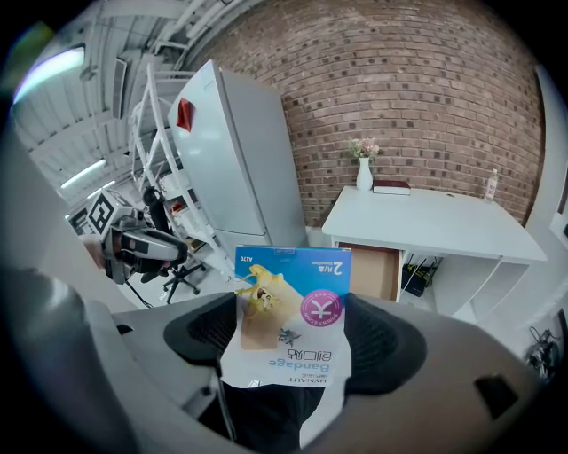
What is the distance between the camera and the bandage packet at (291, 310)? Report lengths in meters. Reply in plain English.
The distance from the camera to the bandage packet at (291, 310) is 0.088 metres.
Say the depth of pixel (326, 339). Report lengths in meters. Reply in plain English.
The camera sees pixel (326, 339) at a depth of 0.082 metres.
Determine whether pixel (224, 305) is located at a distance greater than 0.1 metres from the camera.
No
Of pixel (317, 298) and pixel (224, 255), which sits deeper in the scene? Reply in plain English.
Between pixel (317, 298) and pixel (224, 255), the greater distance from the camera belongs to pixel (224, 255).
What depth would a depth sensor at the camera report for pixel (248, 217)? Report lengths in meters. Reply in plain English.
Measured from the camera, pixel (248, 217) is 0.707 metres away.
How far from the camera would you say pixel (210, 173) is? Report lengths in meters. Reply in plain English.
The depth of pixel (210, 173) is 0.649 metres.
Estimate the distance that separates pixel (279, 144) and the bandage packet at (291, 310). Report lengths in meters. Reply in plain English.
As the crow flies, pixel (279, 144) to the bandage packet at (291, 310) is 0.928 metres.
